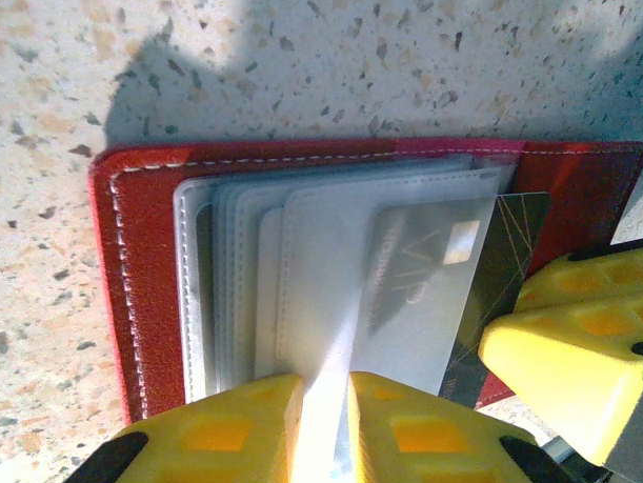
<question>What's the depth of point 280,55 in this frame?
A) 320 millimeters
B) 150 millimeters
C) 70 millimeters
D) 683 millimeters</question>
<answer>C) 70 millimeters</answer>
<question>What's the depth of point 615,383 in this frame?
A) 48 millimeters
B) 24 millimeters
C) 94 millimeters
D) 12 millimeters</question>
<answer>C) 94 millimeters</answer>
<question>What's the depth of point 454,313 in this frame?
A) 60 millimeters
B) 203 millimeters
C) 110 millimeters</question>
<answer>C) 110 millimeters</answer>
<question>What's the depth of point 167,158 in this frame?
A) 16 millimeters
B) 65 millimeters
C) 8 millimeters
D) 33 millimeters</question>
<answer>B) 65 millimeters</answer>
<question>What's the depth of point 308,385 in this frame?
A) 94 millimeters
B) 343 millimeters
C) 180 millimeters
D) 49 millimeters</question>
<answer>A) 94 millimeters</answer>
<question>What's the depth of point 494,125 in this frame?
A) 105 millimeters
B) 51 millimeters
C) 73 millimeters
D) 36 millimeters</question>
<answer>A) 105 millimeters</answer>
